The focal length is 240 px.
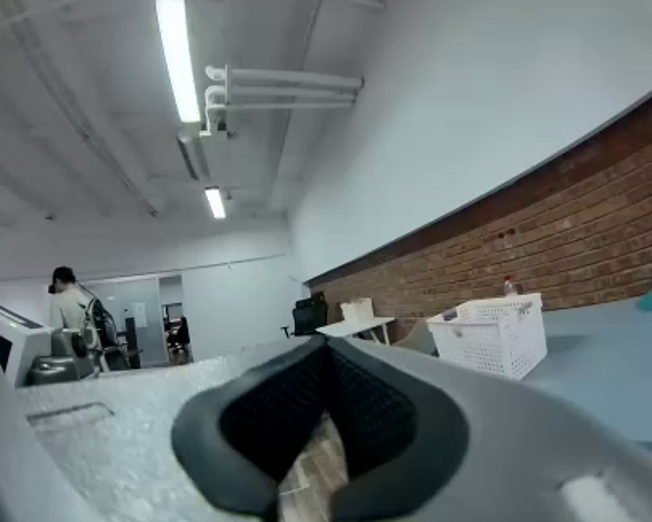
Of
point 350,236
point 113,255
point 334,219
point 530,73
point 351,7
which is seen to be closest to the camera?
point 530,73

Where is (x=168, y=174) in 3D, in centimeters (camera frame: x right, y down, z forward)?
(-256.8, -131.5, 334.4)

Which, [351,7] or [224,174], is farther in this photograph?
[224,174]

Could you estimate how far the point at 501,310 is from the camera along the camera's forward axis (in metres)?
0.82

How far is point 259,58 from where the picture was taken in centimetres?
174.8

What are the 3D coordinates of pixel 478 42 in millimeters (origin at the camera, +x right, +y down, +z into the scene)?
(777, -1036, 787)

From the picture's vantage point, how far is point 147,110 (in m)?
2.05

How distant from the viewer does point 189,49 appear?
115.9 cm

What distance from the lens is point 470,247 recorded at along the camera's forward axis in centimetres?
138.5

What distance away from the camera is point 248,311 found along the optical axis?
15.291 ft

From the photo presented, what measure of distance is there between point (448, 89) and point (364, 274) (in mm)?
2034

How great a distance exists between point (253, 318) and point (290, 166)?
294.0cm

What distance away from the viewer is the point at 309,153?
129.51 inches

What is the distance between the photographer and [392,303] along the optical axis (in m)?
2.35

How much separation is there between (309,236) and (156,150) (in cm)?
267.2

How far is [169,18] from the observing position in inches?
34.98

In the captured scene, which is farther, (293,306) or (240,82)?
(293,306)

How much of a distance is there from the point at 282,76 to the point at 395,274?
195.2 cm

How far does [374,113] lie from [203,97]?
1.52 metres

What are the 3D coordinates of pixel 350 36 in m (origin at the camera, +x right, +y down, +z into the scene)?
(0.222, -1.914, 1.553)

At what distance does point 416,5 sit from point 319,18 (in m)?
0.79

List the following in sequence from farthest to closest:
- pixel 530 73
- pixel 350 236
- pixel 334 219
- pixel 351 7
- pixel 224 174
pixel 224 174 → pixel 334 219 → pixel 350 236 → pixel 351 7 → pixel 530 73
